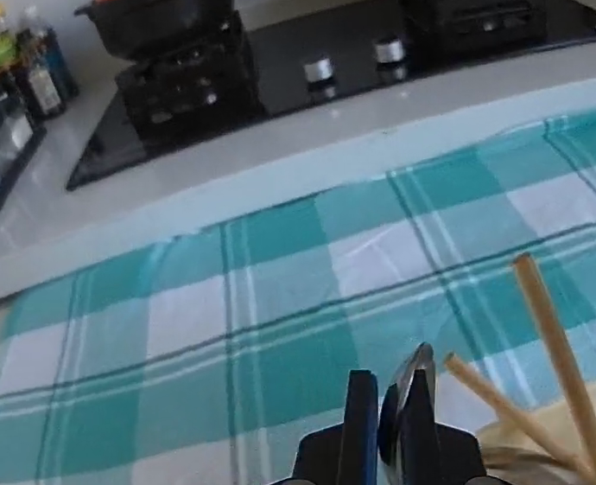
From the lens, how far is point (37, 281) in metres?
0.561

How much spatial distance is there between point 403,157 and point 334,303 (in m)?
0.188

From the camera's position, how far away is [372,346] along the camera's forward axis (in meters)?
0.376

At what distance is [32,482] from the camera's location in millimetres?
360

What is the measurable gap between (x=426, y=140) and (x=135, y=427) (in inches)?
14.90

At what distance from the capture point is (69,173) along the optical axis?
2.150 feet

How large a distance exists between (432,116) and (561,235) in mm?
181

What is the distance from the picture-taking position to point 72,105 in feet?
3.006

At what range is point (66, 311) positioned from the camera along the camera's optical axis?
51.3 cm

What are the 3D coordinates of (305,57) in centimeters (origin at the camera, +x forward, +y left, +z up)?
(72.6, -0.5, 26.1)

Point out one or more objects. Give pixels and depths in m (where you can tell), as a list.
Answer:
- teal checked tablecloth [213, 353]: 0.415 m
- metal spoon [409, 370]
- black stove [351, 59]: 0.669 m

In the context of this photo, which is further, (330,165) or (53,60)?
(53,60)

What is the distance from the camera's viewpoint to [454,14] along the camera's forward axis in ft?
2.195

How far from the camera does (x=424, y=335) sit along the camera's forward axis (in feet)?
1.211

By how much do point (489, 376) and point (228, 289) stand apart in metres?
0.241

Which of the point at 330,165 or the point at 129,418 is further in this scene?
the point at 330,165

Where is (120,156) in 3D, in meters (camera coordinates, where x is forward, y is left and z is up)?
(0.627, 0.220, 0.105)

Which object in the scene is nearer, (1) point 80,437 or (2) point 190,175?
(1) point 80,437
